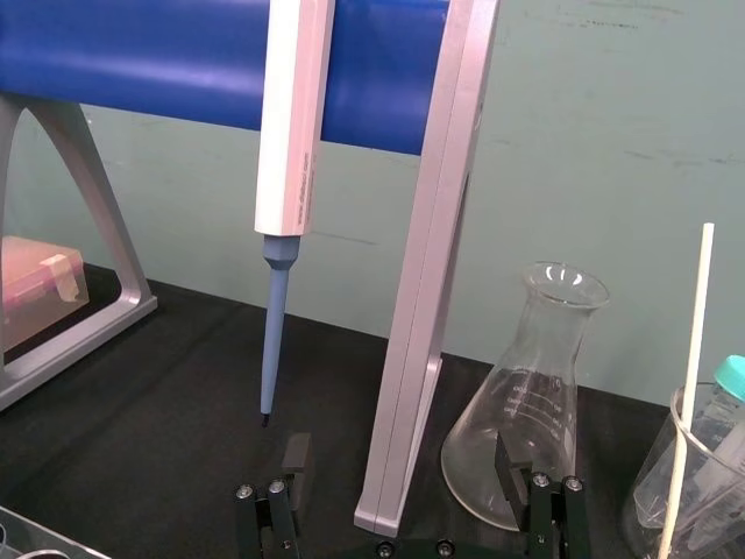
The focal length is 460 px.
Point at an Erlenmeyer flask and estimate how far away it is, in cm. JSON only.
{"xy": [526, 398], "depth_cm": 23.7}
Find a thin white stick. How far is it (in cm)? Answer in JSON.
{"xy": [707, 238], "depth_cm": 23.9}
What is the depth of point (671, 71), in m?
0.485
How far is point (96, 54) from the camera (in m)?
0.246
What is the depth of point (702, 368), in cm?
60.7
